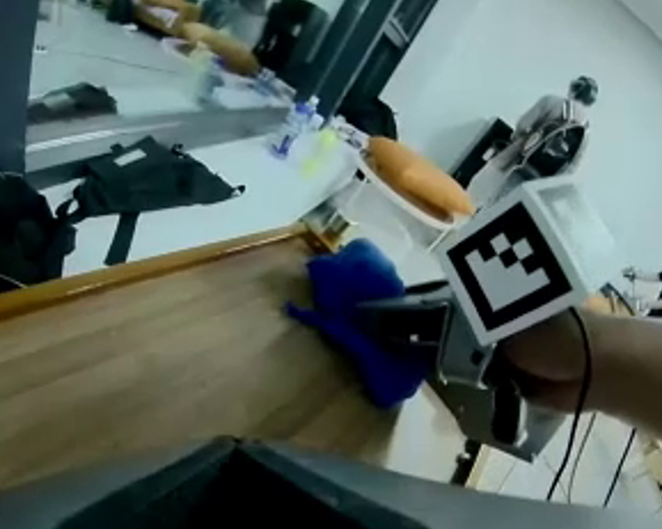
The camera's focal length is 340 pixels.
Operator: For this image, determine the depth of the cloth @ (344,317).
1. 1.041 m
2. 0.568 m
3. 1.910 m
4. 0.310 m
Robot: 4
Operator: depth check: the spot at pixel (445,264) beyond the spot at pixel (30,468)?
1. No
2. Yes
Robot: 2
Operator: The spot at pixel (172,429) and the spot at pixel (484,383): which one is nearer to the camera?
1. the spot at pixel (484,383)
2. the spot at pixel (172,429)
Robot: 2
Operator: Find the distance between the spot at pixel (106,99) and the camera.
1. 0.812 m
2. 0.080 m
3. 0.174 m
4. 0.376 m
Robot: 1
